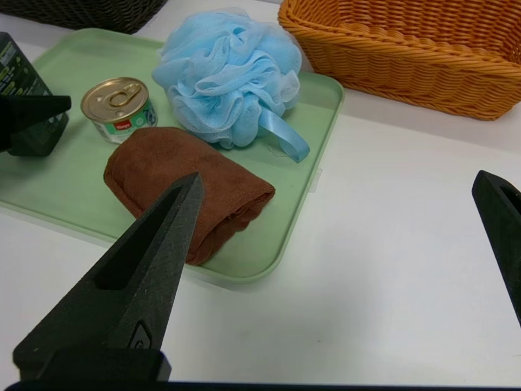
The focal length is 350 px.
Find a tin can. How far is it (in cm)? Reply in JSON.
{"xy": [118, 105], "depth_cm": 34.6}
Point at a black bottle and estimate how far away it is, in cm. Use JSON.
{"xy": [11, 71], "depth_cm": 30.7}
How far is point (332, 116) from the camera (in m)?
0.39
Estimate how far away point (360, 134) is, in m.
0.38
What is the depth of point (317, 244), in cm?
30.5
